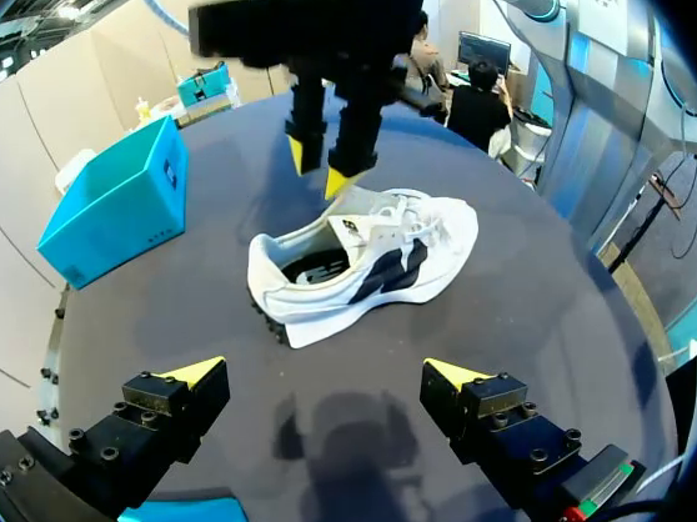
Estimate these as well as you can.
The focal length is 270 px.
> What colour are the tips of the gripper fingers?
Bright yellow
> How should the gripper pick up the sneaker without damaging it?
Grip it gently but firmly by the heel or the collar edge, and avoid crushing the soft upper.
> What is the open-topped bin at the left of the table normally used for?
It is normally used for holding and storing loose items.
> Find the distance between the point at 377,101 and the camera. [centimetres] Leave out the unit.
12.5
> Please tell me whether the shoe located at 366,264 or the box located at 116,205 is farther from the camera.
box
